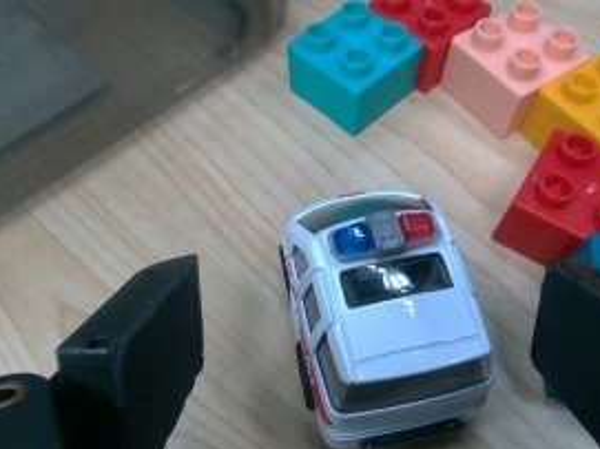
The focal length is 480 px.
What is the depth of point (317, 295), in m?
0.096
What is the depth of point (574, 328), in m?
0.081
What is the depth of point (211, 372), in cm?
12.4
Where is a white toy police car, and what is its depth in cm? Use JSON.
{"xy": [384, 321], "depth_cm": 9.0}
